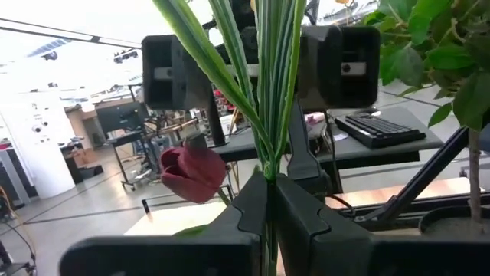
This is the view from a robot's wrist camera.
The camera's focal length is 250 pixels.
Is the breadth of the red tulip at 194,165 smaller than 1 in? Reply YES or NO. NO.
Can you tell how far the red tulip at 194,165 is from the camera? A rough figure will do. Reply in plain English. In this image, the depth of the red tulip at 194,165 is roughly 16 cm.
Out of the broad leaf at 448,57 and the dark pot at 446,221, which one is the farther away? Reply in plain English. Measured from the camera, the farther of the broad leaf at 448,57 and the dark pot at 446,221 is the dark pot.
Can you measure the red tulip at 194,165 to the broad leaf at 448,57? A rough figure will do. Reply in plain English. The straight-line distance between the red tulip at 194,165 and the broad leaf at 448,57 is 26 cm.
